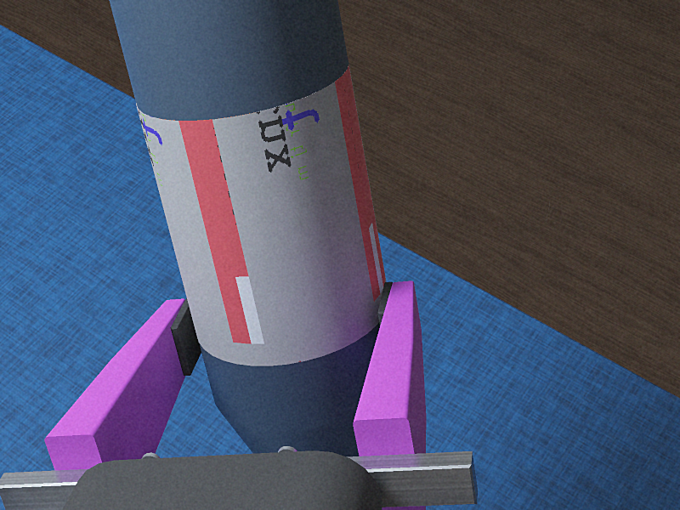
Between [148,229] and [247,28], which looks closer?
[247,28]

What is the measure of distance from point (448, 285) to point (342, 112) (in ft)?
0.971

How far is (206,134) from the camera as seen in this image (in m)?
0.290

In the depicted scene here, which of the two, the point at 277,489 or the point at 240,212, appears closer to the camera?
the point at 277,489

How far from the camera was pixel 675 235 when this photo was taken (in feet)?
5.305

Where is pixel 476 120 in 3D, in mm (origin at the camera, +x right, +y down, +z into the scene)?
(212, -209, 1748)

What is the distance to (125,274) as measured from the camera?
592mm

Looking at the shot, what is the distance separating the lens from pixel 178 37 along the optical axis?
0.279 meters

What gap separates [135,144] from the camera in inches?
25.45

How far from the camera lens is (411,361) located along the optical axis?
0.287 metres

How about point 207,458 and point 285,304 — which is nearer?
point 207,458

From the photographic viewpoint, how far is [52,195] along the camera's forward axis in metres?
0.623

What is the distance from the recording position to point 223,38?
0.912 feet

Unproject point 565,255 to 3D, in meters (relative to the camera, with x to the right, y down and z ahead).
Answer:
(0.319, 0.001, 1.593)

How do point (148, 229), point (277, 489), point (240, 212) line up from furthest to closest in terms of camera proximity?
point (148, 229) > point (240, 212) > point (277, 489)

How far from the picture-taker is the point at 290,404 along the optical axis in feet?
1.070

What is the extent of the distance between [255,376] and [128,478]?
0.070 metres

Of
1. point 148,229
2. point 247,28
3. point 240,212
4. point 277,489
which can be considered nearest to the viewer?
point 277,489

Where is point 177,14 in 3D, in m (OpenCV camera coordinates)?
(-0.040, -0.059, 0.277)

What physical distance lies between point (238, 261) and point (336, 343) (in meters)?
0.038

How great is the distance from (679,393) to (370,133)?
23.66 inches

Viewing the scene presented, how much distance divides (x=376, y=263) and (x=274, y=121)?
0.198 feet

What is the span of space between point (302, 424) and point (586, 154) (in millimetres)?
1445
